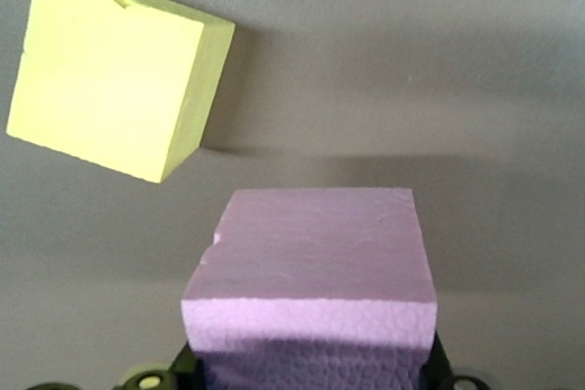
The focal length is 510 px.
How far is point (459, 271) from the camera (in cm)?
27.1
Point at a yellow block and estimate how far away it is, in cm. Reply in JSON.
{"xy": [123, 63], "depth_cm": 18.0}
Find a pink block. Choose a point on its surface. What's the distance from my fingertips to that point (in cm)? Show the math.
Where the fingertips would meet: pixel (318, 354), depth: about 16.4 cm
Pink block: pixel (310, 300), depth: about 11.8 cm
Ahead = object depth - fingertip depth = 11.8 - 16.4 = -4.6 cm
Right of the fingertips: about 0.1 cm
Down from the fingertips: about -3.0 cm
Distance = sqrt(ahead^2 + right^2 + down^2) = sqrt((-4.6)^2 + 0.1^2 + (-3.0)^2) = 5.5 cm
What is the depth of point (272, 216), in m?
0.155
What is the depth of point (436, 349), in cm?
13.4
